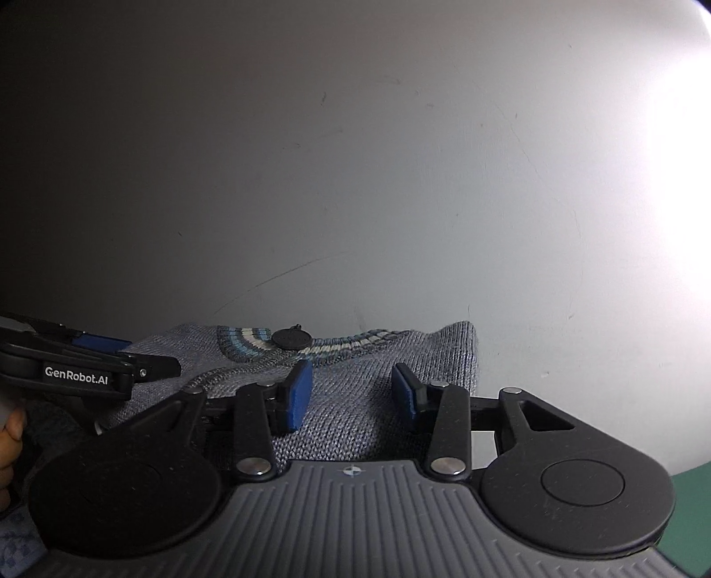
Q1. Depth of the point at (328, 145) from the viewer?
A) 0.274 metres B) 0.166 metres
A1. A)

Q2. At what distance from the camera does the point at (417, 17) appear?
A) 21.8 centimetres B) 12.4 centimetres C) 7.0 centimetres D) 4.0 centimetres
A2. A)

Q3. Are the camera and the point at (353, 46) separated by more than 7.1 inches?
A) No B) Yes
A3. B)

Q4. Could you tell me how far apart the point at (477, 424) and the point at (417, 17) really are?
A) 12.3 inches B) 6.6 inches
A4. A)

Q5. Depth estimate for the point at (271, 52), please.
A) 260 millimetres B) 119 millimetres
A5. A)

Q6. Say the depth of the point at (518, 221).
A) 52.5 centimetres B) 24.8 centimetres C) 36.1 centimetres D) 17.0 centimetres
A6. B)

